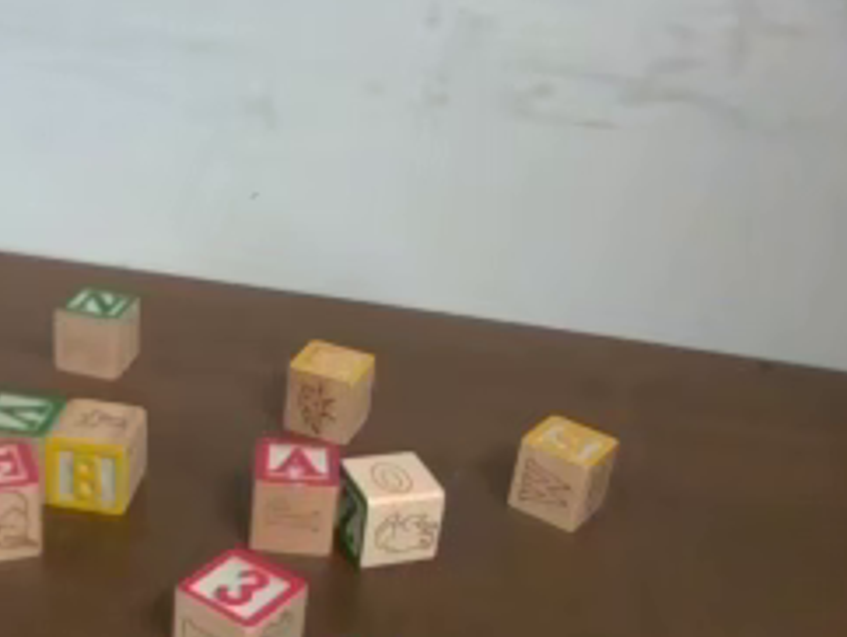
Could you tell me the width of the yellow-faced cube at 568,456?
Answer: It's about 3.8 cm across.
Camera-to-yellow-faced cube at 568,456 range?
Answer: Estimated at 44.6 cm.
